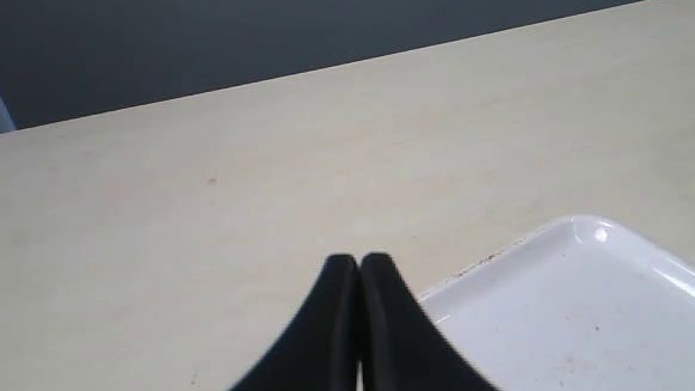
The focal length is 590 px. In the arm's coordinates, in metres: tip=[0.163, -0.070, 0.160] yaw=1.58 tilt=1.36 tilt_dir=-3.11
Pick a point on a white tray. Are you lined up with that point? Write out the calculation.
White tray: at (591, 336)
Where the gripper would land if lowered vertically: below the picture
Offset right in the picture: about 0.115 m
Offset up in the picture: about 0.136 m
Picture right, in the arm's axes = (cos(yaw), sin(yaw)) = (cos(1.58), sin(1.58)) = (-0.009, 1.000)
Picture up, in the arm's axes = (-sin(yaw), cos(yaw)) = (-1.000, -0.009)
Move = offset right * picture right + offset up * picture up = 0.115 * (-0.009, 1.000) + 0.136 * (-1.000, -0.009) = (-0.137, 0.114) m
New position = tip + move = (0.163, -0.070) + (-0.137, 0.114) = (0.026, 0.044) m
Distance to move = sqrt((-0.137)^2 + 0.114^2) = 0.178 m
Lined up (within 0.02 m)? 0.178 >= 0.02, so no
